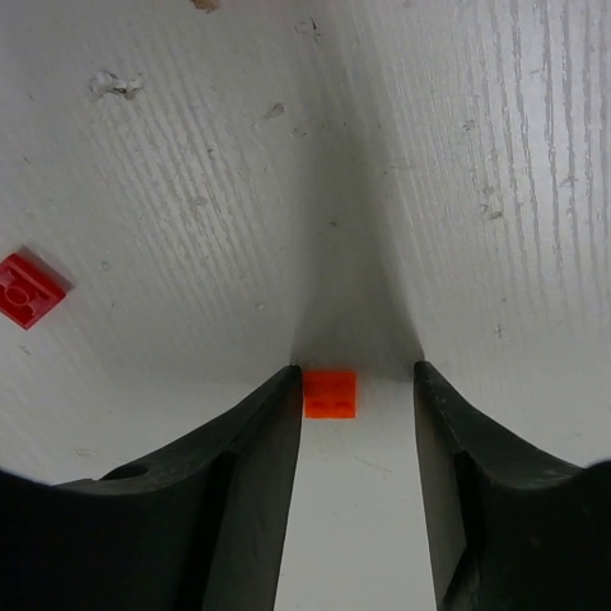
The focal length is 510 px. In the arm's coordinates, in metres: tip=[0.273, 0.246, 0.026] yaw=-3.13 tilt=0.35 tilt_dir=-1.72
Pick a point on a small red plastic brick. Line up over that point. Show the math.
Small red plastic brick: pixel (18, 287)
Spot straight below the gripper: (357, 371)
Offset right in the image ≈ -0.087 m
Offset up in the image ≈ 0.034 m
Image right, in the arm's axes = (cos(yaw), sin(yaw)) = (cos(-3.13), sin(-3.13)) = (-1.000, -0.012)
Image up, in the arm's axes = (-sin(yaw), cos(yaw)) = (0.012, -1.000)
Move = offset right × image right + offset up × image up = -0.087 × (-1.000, -0.012) + 0.034 × (0.012, -1.000) = (0.087, -0.033) m
Goal = tip + move = (0.273, 0.246) + (0.087, -0.033) = (0.360, 0.213) m
Length of the move = √(0.087² + (-0.033)²) = 0.093 m
Lined up already (within 0.02 m)? 0.093 ≥ 0.02, so no
